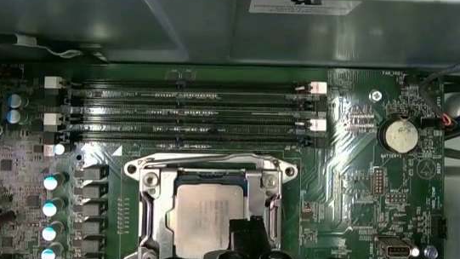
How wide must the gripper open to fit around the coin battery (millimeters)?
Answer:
23
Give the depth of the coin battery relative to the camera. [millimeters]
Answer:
199
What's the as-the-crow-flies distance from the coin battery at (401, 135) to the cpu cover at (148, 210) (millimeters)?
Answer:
155
